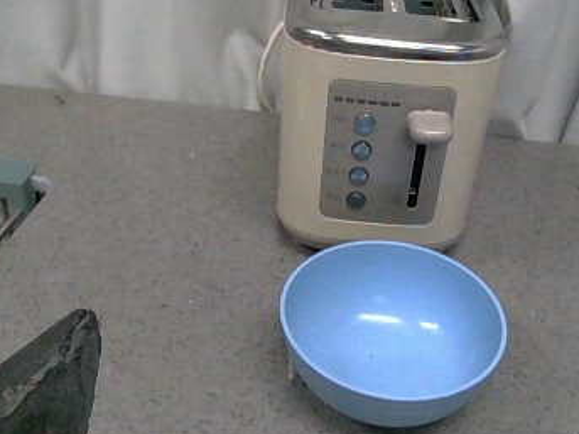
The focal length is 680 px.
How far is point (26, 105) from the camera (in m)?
0.734
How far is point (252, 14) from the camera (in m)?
0.714
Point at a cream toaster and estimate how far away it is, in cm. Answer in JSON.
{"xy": [395, 39], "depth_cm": 43.1}
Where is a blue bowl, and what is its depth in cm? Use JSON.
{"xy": [395, 331], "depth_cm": 46.1}
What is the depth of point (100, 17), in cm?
72.1
